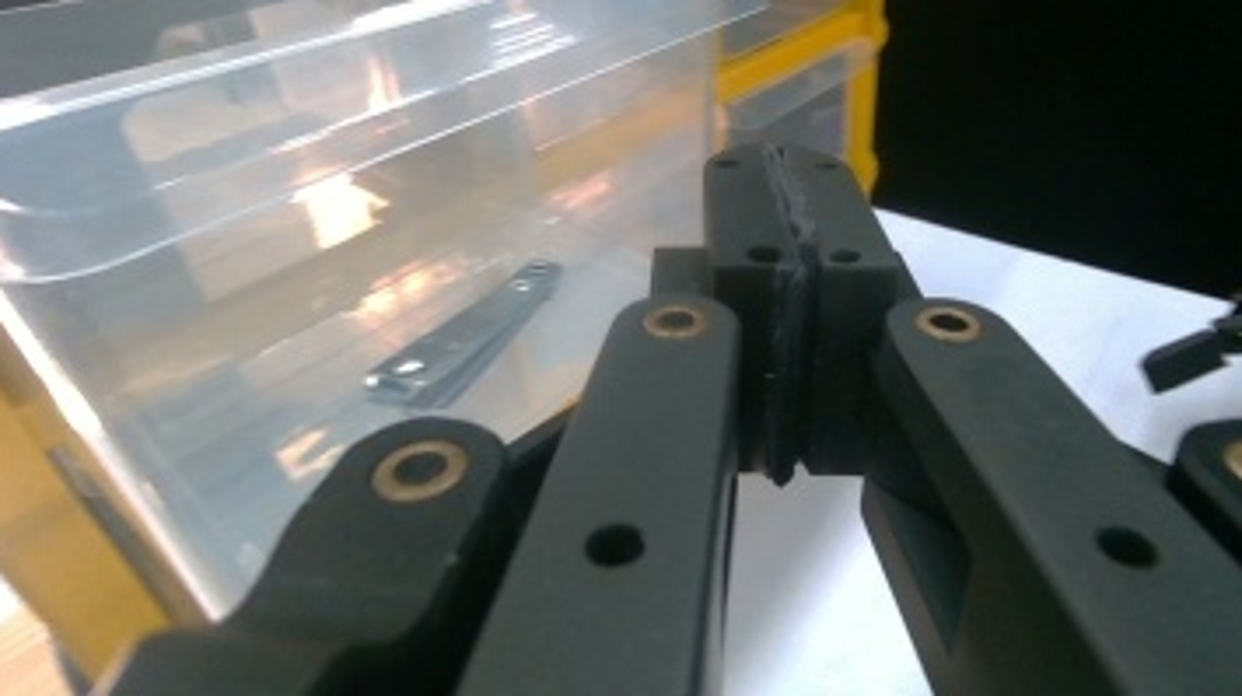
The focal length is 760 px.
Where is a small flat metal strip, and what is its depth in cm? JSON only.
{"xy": [463, 351], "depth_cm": 24.4}
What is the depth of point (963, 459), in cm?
6.3
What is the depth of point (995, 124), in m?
1.159
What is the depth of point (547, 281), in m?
0.265
